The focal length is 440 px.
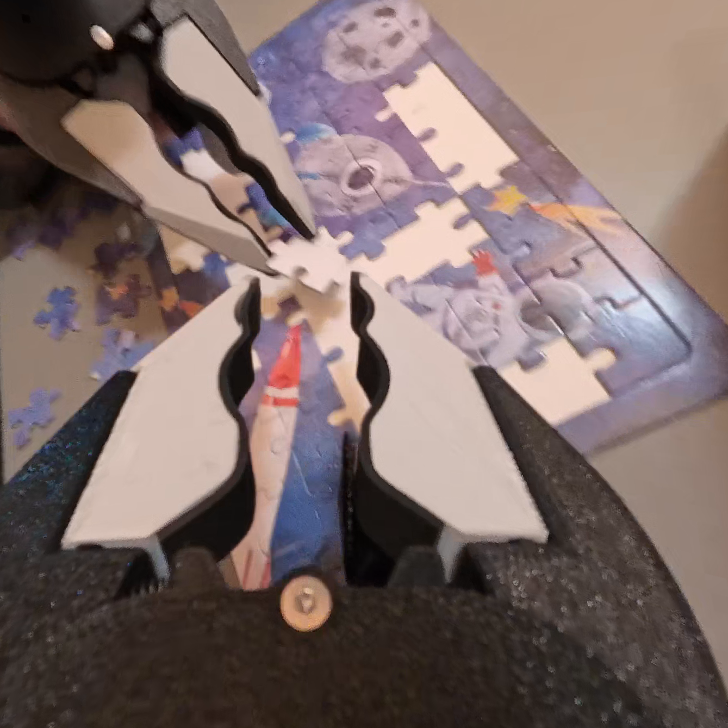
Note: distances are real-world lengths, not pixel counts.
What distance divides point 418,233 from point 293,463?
124mm

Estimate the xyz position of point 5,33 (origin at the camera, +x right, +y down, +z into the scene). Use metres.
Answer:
(-0.126, -0.116, 0.128)

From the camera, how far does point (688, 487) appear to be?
0.168m

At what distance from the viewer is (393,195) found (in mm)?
219

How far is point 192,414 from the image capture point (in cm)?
8.0

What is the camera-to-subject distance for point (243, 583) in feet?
0.651

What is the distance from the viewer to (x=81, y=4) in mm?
137

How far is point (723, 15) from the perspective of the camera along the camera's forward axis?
19.5cm

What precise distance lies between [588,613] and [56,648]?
0.062m

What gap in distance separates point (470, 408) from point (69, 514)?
0.070 meters

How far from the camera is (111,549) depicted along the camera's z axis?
6.0cm

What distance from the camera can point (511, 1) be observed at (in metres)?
0.224

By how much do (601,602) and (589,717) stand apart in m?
0.016

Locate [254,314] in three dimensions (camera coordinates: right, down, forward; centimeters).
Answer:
(-3.2, -1.5, 12.1)

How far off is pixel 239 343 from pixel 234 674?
0.065 m

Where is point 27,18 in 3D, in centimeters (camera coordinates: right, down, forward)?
(-12.1, -12.4, 13.1)

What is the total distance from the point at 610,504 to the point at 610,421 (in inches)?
4.54

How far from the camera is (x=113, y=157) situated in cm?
15.2
